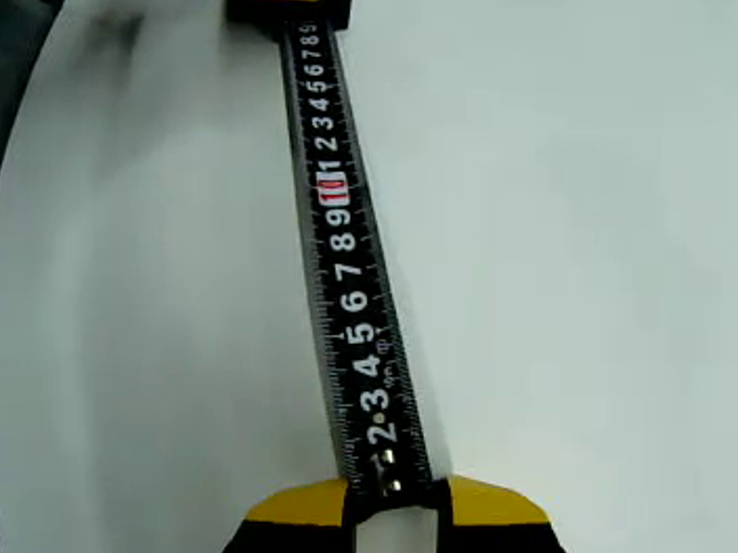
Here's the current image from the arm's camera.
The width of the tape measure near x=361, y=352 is 0.022 m.
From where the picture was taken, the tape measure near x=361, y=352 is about 0.117 m away.
